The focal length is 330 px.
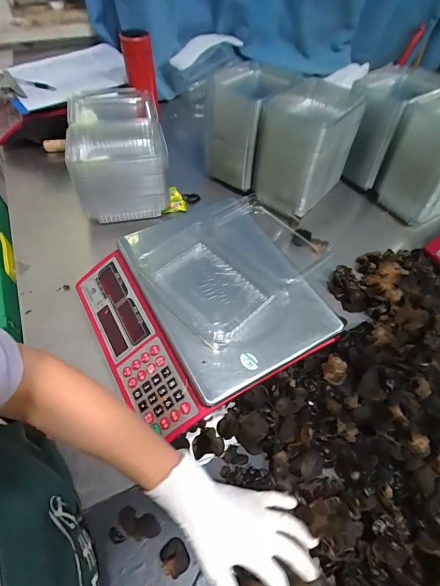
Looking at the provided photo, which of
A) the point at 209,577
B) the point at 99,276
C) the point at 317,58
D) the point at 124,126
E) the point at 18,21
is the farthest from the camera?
the point at 317,58

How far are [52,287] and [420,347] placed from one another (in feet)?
2.011

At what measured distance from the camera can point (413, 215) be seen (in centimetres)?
68.6

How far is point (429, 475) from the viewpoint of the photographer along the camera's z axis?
0.399 metres

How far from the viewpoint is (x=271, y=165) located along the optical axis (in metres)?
0.701

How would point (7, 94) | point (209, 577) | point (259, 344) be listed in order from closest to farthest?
1. point (209, 577)
2. point (259, 344)
3. point (7, 94)

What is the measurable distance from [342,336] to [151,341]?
0.964 ft

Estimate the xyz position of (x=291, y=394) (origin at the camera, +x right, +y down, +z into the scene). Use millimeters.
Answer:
(101, 143, 468)

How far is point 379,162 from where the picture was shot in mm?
708

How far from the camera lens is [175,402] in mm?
430

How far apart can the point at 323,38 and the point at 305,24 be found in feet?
0.240

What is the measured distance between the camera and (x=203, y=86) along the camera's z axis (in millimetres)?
887

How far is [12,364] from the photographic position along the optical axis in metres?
0.290

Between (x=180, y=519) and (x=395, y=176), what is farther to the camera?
(x=395, y=176)

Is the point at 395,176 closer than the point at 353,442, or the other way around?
the point at 353,442

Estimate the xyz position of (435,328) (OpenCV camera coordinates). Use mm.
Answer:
(332, 55, 512)

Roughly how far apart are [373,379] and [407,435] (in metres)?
0.076

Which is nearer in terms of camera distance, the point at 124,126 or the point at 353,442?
the point at 353,442

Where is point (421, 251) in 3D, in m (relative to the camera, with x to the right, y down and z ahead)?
(0.396, -0.082, 0.652)

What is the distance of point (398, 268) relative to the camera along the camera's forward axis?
0.637m

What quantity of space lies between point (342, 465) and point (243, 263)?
32.9 centimetres

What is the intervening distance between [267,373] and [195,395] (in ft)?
0.316

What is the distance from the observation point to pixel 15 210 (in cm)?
71.3
